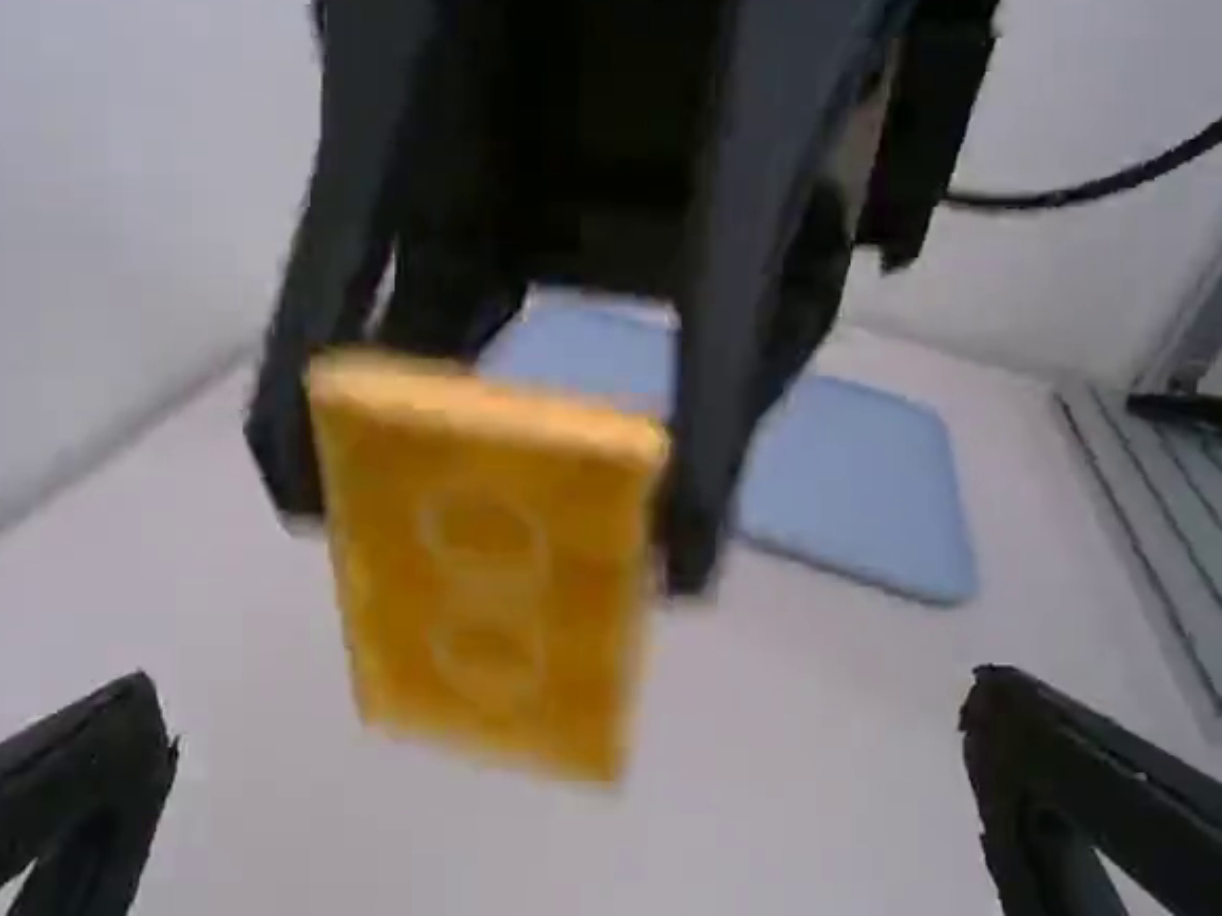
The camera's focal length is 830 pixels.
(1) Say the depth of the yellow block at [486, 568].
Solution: 0.077 meters
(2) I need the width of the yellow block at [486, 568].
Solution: 0.031 meters
